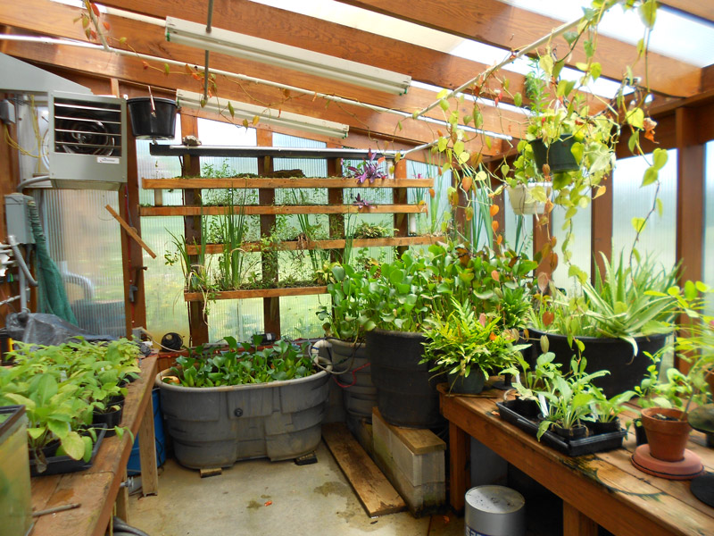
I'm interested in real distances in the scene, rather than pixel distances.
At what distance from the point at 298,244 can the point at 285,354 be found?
73 cm

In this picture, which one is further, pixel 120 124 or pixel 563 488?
pixel 120 124

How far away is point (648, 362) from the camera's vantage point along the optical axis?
1.64m

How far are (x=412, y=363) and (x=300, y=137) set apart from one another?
8.24 feet

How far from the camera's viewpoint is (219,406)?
8.83 ft

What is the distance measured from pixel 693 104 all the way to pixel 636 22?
0.52 meters

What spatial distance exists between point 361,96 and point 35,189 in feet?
7.31

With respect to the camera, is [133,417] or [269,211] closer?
[133,417]

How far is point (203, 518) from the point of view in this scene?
2.33 metres

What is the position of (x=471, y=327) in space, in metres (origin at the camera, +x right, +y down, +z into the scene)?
(0.48, 0.25, 2.03)

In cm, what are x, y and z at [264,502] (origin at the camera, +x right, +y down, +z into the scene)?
(-46, 118, 245)

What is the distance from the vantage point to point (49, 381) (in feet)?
3.94

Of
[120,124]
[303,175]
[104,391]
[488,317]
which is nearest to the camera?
[104,391]

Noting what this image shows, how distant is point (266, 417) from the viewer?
2.79 metres

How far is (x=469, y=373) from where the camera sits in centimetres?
200

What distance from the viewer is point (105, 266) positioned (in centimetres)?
350

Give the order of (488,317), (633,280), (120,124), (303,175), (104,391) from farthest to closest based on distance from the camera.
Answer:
(303,175) > (120,124) > (488,317) > (633,280) > (104,391)

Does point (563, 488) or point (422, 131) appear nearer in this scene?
point (563, 488)

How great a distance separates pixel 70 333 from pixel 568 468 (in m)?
2.34

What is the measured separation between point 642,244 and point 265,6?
237 cm

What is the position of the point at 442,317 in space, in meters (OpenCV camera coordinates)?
(0.41, 0.24, 2.36)

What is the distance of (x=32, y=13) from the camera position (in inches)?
112

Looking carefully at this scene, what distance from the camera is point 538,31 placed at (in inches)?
88.8
